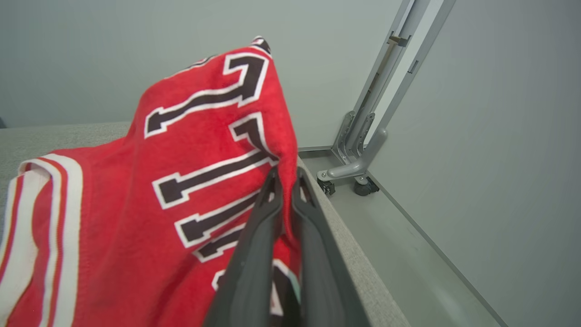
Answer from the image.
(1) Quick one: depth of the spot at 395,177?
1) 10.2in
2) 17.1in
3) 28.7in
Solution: 3)
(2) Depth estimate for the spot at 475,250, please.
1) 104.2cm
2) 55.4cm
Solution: 2)
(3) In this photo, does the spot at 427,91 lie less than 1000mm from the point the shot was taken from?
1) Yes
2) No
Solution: 1)
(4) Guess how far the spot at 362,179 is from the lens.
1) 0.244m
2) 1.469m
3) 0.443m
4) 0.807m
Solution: 4)
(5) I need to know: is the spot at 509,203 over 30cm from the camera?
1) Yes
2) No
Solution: 1)
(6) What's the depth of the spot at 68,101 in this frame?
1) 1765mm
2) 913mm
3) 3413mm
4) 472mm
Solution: 4)
